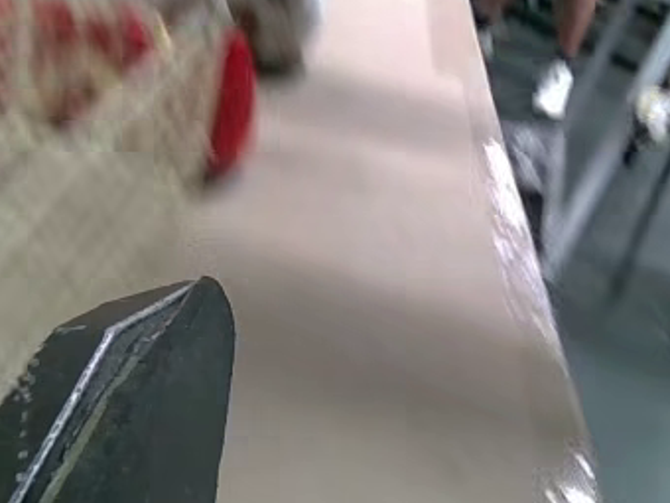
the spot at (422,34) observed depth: 589 mm
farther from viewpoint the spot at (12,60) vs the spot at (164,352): the spot at (12,60)
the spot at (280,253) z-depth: 337 mm
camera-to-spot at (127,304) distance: 83 mm
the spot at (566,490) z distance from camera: 270 mm
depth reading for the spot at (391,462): 261 mm
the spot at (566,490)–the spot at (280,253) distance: 149 mm
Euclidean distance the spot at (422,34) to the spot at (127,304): 541 mm
